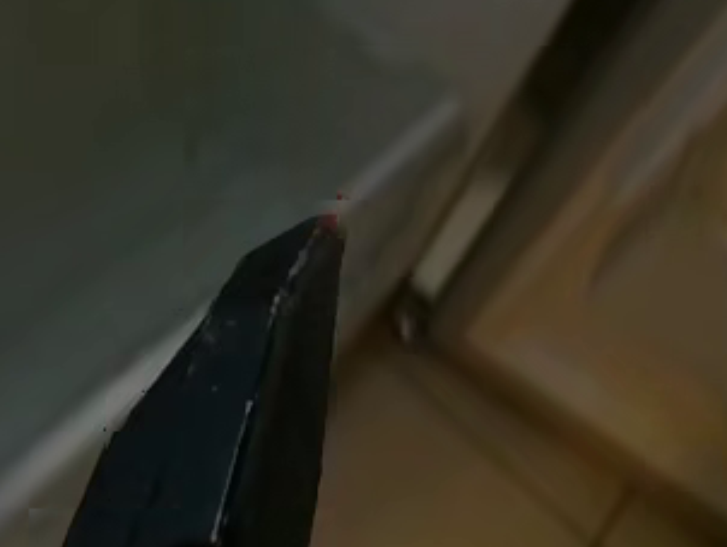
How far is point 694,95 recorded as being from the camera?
1.433 ft

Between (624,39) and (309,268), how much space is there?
40.1 centimetres

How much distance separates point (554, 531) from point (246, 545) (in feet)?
2.636

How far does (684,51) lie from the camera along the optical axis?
43.0cm

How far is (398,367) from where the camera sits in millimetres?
856

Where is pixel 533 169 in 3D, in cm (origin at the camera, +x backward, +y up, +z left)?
(-56.2, 6.1, -9.9)

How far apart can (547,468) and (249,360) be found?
0.802m

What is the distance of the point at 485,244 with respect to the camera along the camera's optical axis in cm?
64.8

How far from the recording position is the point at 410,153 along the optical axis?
1.752ft

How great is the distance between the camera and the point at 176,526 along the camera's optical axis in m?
0.072

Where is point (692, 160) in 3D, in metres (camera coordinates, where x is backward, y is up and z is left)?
(-0.477, 0.057, -0.166)

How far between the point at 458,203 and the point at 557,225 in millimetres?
73

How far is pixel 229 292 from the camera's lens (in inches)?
3.90

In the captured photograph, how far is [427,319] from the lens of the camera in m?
0.768

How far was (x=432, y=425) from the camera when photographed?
85.0 cm

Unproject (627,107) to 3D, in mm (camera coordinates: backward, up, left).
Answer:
(-476, 83, -132)
